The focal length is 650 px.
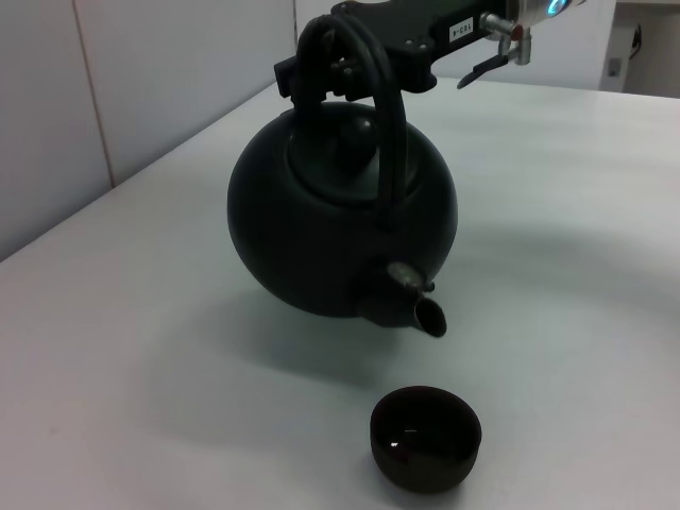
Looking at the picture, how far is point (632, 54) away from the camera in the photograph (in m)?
1.711

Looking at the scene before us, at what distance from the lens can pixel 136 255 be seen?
19.56 inches

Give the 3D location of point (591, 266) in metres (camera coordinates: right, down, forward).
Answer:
(0.185, 0.006, 0.468)

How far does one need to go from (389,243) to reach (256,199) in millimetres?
72

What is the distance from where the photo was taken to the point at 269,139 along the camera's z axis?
1.113ft

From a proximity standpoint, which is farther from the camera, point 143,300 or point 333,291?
point 143,300

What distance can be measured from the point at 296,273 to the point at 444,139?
40.2 centimetres

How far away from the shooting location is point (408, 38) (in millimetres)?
342

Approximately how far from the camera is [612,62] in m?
1.716

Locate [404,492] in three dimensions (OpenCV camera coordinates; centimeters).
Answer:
(3.4, 11.2, 31.0)

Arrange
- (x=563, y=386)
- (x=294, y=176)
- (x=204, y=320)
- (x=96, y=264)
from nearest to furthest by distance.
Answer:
(x=294, y=176) → (x=563, y=386) → (x=204, y=320) → (x=96, y=264)

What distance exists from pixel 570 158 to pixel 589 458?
372mm

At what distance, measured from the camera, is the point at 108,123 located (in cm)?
58.0

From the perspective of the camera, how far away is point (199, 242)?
51.0cm

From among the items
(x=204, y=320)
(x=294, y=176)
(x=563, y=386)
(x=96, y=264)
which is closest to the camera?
(x=294, y=176)

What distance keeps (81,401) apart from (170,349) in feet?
0.194

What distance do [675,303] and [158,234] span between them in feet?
1.246

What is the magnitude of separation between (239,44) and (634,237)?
1.598ft

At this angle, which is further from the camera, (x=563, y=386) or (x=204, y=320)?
(x=204, y=320)

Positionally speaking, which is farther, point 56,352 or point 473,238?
point 473,238

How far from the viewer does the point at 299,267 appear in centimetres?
32.2

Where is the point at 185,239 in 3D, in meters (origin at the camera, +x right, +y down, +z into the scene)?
(-0.117, -0.014, 0.515)

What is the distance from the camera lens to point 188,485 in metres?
0.316
